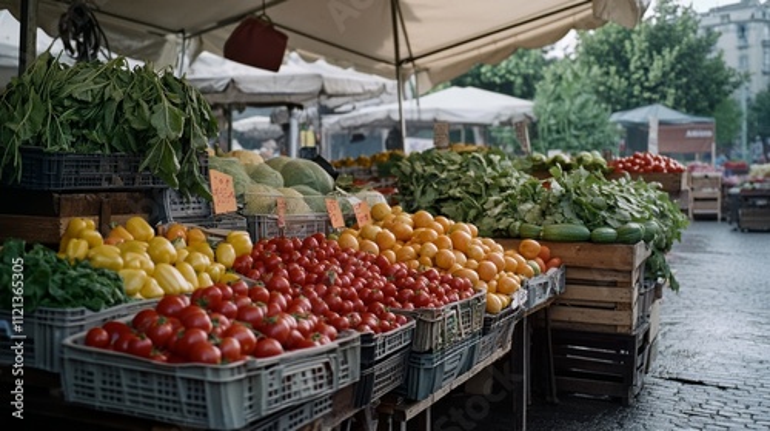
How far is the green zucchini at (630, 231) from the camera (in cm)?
559.4
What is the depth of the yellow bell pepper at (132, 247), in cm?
327.9
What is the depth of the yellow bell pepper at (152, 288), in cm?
302.0
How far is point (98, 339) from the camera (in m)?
2.484
